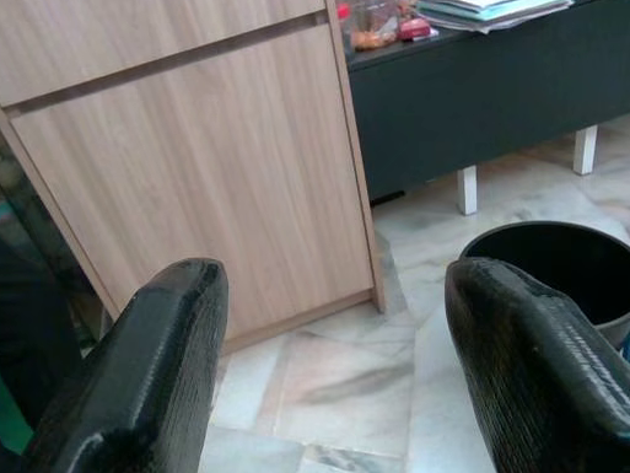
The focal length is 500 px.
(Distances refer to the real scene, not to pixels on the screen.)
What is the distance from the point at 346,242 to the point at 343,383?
290mm

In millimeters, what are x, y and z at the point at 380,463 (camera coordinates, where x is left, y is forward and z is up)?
(-114, 876, -397)

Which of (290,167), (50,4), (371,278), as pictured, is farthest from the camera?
(371,278)

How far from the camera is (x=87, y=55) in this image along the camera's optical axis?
73.3cm

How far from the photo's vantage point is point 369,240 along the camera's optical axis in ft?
3.468

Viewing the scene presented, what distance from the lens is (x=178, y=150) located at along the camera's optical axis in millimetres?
847

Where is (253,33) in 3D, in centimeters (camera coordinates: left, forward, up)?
(9.8, 79.3, 32.3)

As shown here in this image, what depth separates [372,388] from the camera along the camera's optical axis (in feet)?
3.302

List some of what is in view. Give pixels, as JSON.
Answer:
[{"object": "bin", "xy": [556, 269]}]

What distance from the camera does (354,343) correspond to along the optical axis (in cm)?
111.3

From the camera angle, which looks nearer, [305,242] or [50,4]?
[50,4]

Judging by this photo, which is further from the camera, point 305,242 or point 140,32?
point 305,242

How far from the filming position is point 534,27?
1.087 meters

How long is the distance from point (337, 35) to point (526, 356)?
2.745 feet

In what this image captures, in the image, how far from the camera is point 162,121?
0.815m

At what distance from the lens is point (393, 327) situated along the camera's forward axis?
44.52 inches

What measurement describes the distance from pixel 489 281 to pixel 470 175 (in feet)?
4.360

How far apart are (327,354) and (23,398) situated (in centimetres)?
58.9
